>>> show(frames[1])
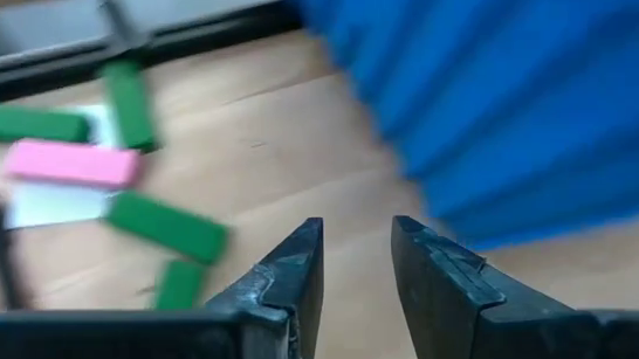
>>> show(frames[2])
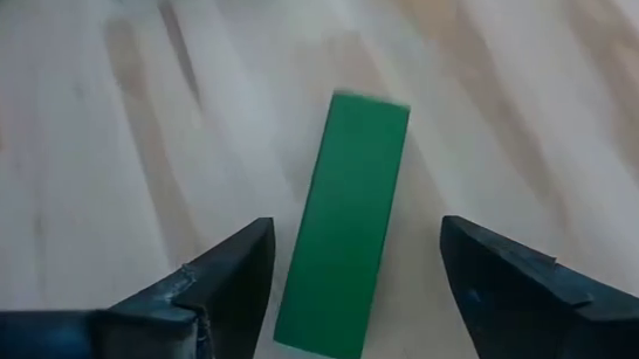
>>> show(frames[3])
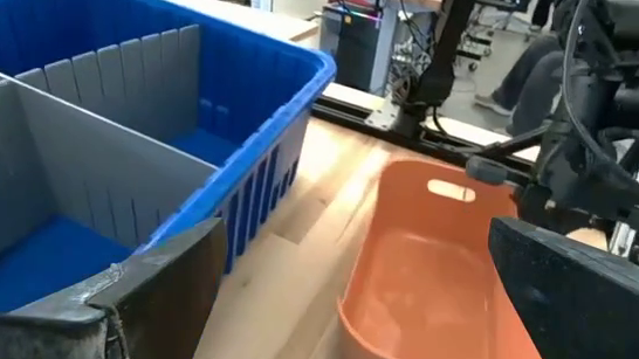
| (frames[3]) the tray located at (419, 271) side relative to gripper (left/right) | Right |
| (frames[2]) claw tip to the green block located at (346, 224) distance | 0.7 cm |
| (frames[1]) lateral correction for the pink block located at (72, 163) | Left |
